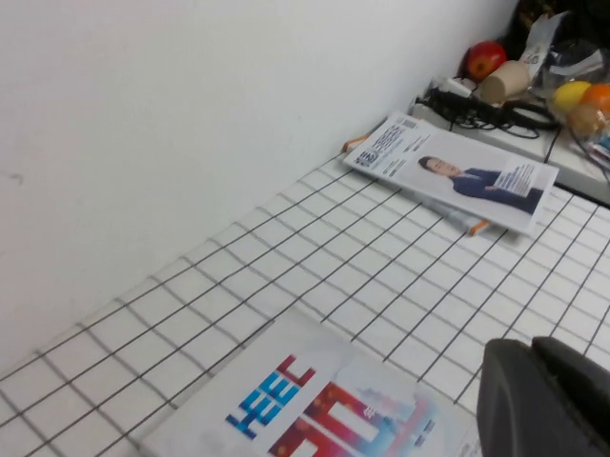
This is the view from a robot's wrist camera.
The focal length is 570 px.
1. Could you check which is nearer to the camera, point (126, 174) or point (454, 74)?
point (126, 174)
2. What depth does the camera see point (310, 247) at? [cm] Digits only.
76.6
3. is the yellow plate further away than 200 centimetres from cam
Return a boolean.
not in this picture
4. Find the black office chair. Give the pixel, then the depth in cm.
no black office chair in this image
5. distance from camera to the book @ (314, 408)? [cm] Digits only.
55.8
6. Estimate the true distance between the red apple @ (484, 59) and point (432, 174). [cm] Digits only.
43.3
